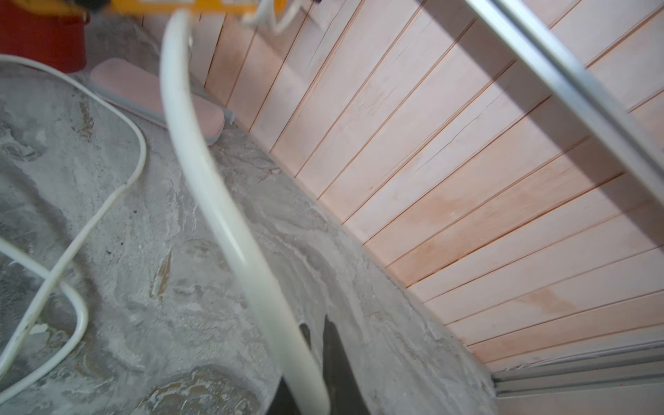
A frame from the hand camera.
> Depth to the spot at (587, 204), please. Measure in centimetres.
33.9cm
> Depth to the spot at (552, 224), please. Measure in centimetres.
36.5cm
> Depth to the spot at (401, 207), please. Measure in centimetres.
45.6cm
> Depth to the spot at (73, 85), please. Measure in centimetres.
32.6cm
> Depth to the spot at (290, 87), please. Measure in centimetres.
44.7cm
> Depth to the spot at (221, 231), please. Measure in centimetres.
5.6cm
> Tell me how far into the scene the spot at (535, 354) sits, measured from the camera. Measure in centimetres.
45.4cm
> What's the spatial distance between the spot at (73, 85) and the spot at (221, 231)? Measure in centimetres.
45.1cm
